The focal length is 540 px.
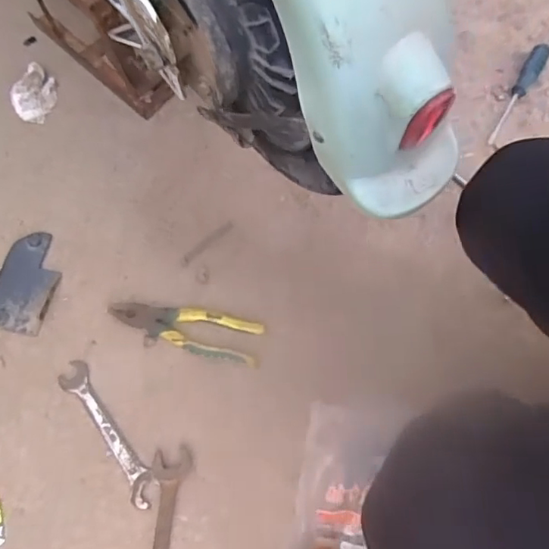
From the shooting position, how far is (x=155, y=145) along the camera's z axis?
77.1cm

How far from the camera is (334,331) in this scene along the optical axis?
2.298 feet

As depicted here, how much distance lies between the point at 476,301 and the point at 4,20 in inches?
34.11

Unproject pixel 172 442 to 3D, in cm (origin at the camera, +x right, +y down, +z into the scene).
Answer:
(-12.0, 19.7, 64.8)

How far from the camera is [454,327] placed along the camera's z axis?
2.217 feet

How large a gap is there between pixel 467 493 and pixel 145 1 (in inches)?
16.75

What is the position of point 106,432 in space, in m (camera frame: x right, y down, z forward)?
(-0.198, 0.186, 0.649)

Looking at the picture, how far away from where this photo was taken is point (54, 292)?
71.3 cm

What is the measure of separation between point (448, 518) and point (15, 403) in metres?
0.528

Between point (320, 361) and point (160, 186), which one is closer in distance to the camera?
point (320, 361)

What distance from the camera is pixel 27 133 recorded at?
810mm

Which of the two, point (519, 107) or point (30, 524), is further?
point (519, 107)

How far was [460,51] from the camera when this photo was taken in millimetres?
831

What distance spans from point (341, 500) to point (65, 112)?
66.9cm

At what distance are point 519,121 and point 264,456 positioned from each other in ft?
1.968

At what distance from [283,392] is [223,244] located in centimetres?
21.3

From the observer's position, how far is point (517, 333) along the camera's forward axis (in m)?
0.649

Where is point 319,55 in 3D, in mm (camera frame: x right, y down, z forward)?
(28, -134, 320)

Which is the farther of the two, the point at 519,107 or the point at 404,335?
the point at 519,107

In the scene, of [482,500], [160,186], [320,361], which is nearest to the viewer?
[482,500]

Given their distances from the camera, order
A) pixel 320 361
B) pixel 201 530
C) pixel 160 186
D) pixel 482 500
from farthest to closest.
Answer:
pixel 160 186
pixel 320 361
pixel 201 530
pixel 482 500

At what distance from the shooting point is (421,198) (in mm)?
416

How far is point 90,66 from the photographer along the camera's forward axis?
0.835m
